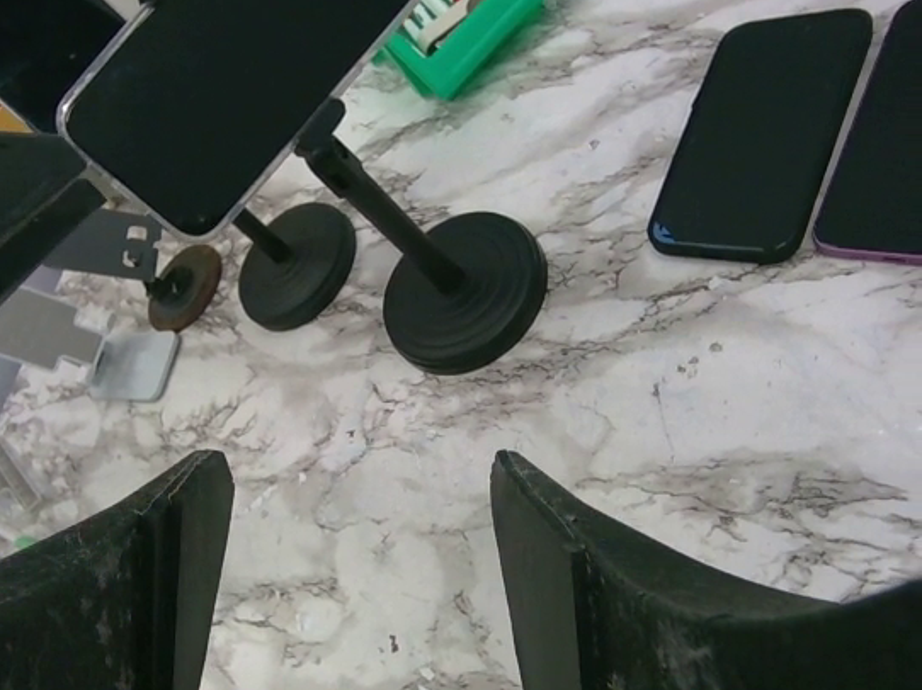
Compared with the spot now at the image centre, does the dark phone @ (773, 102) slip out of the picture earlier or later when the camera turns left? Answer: earlier
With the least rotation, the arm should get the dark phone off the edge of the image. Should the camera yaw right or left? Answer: left
